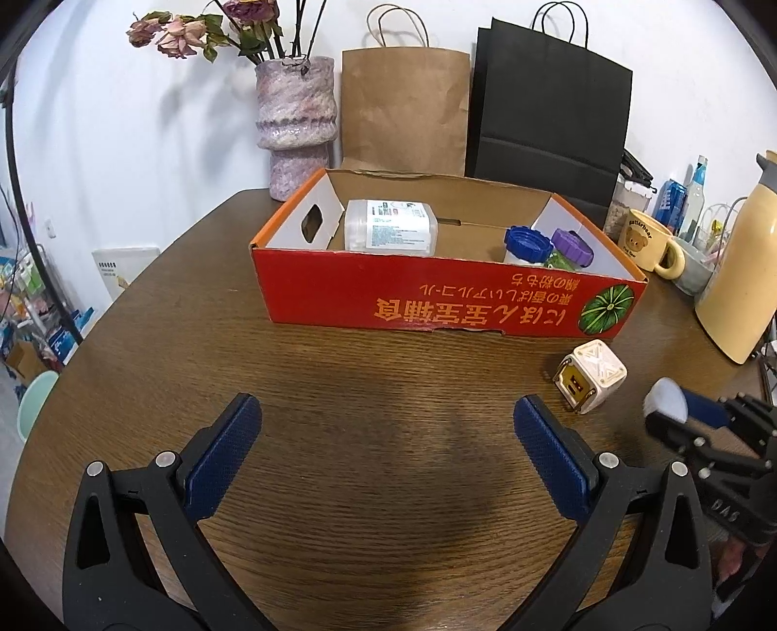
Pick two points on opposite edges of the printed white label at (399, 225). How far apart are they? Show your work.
True size ≈ 5.4 cm
Opposite edges: (367, 224), (430, 227)
Size in the image = √((430 − 367)² + (227 − 224)²) = 63 px
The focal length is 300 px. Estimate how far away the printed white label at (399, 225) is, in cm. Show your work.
Depth = focal length × true size ÷ size in the image = 300 × 5.4 ÷ 63 = 25.7 cm
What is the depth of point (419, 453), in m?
0.16
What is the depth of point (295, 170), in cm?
41.5
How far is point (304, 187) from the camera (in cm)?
28.6
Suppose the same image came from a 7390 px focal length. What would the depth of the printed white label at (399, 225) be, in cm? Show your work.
Depth = focal length × true size ÷ size in the image = 7390 × 5.4 ÷ 63 = 633.4 cm
